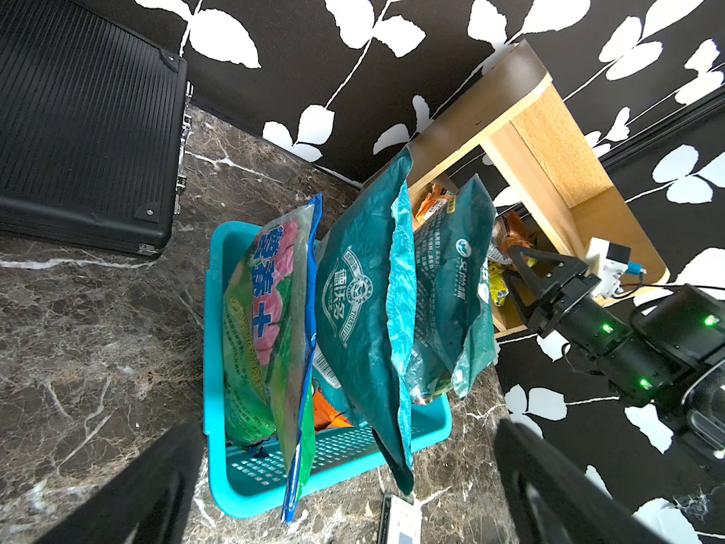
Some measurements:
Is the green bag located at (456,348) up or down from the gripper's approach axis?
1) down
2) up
1)

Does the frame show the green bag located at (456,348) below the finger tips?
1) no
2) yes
1)

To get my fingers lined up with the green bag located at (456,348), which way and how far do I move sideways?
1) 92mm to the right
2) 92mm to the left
1)

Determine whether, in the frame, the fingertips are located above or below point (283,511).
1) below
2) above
2)

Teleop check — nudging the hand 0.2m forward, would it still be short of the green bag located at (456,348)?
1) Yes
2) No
2)

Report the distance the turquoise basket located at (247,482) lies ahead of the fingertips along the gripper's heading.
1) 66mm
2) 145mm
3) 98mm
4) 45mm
3)

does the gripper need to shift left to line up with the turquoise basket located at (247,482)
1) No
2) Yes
2)

